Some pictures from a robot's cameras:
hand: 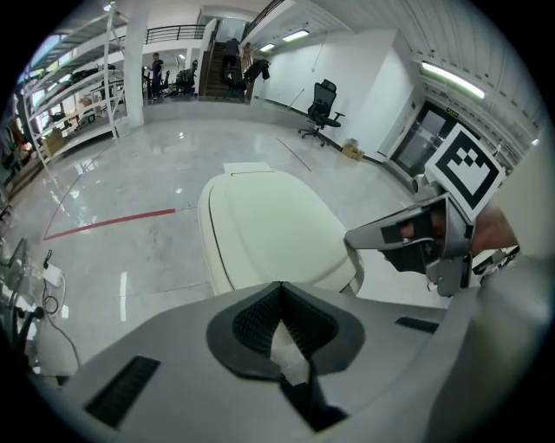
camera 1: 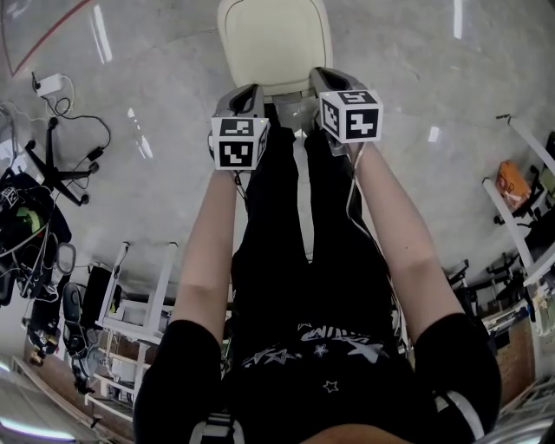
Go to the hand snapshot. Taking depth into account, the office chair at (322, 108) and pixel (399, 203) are 2.12 m apart.
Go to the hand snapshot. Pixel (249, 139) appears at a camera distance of 1.40 m.
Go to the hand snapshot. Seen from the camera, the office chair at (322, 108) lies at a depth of 1.88 m.
